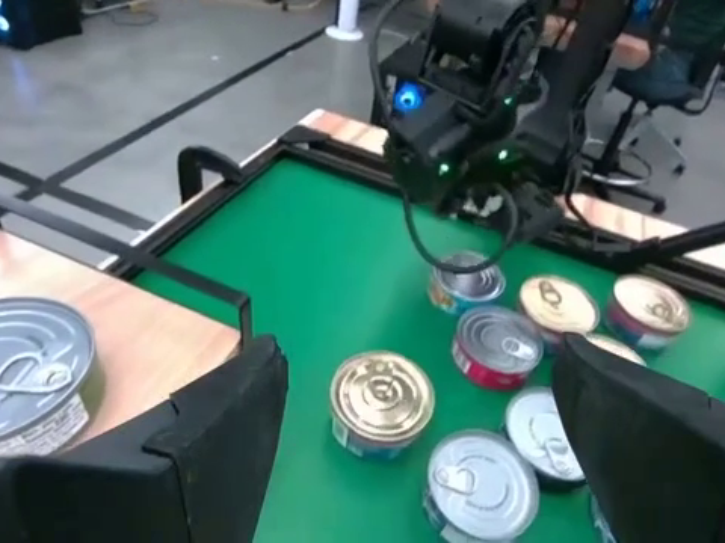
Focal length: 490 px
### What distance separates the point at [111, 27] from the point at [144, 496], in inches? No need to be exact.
about 163 inches

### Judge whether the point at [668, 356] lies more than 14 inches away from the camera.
yes

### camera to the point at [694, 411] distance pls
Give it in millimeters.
about 68 millimeters

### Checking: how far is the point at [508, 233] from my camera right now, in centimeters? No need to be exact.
about 49 centimeters

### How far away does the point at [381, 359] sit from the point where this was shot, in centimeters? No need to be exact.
about 43 centimeters

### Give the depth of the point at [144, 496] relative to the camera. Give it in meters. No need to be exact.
about 0.05 meters

